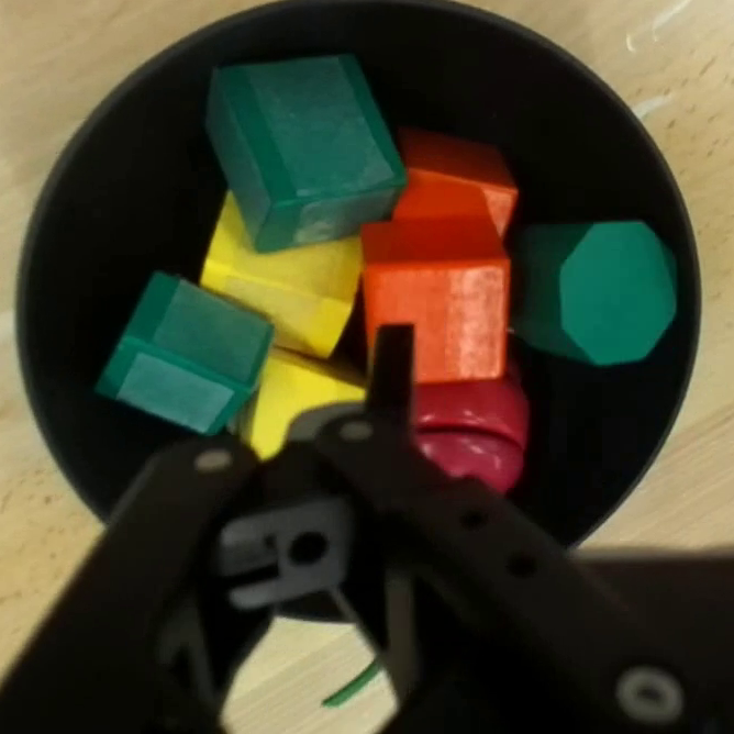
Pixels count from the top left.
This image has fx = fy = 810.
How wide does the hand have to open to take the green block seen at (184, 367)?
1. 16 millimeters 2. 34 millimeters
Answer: 2.
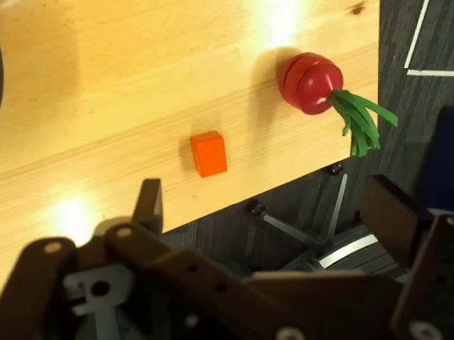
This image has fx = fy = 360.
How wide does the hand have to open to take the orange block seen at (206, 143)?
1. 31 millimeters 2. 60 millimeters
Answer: 1.
